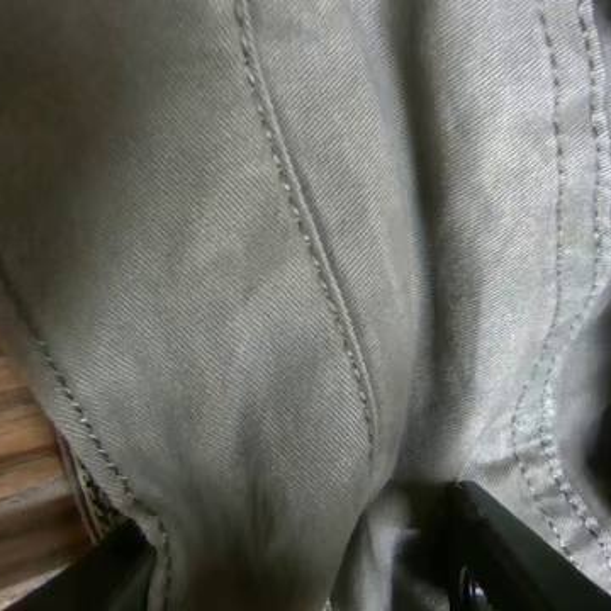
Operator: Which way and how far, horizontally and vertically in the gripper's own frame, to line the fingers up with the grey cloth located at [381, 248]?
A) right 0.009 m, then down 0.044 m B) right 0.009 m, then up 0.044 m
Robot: B) right 0.009 m, then up 0.044 m
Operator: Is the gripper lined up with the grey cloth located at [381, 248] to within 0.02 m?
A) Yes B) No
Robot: B) No
